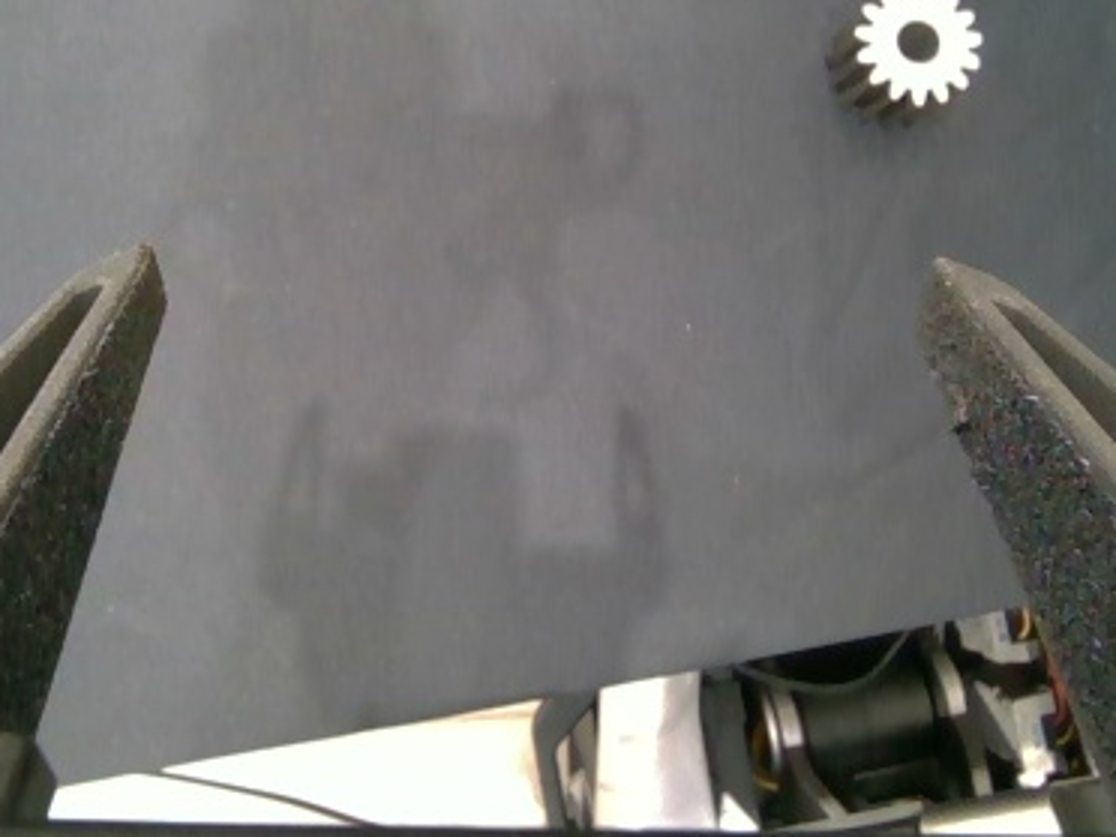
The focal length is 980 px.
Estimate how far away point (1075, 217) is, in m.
0.35
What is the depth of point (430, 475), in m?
0.33
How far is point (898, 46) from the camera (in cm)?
33.6
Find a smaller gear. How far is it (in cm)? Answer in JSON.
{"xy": [901, 58], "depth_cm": 32.4}
